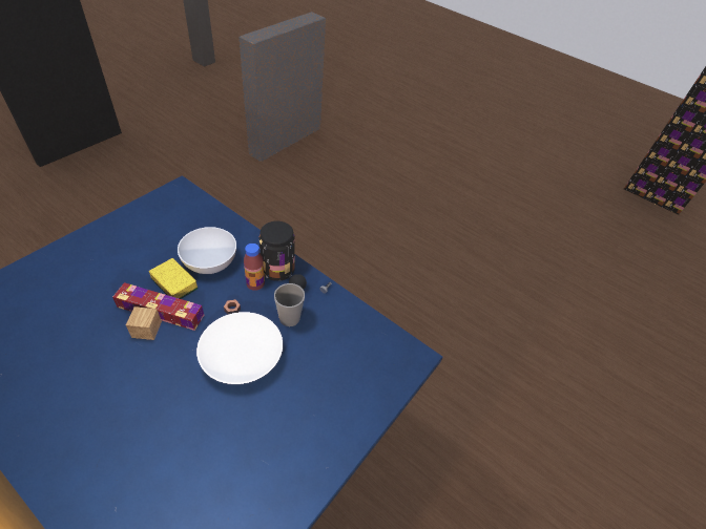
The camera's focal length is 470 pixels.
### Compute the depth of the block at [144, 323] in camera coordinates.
39.2 inches

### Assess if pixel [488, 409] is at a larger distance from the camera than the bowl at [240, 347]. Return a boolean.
true

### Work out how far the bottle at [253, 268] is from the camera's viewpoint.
42.6 inches

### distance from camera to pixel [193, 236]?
46.6 inches

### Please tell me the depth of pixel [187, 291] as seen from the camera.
43.5 inches

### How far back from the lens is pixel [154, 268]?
44.1 inches

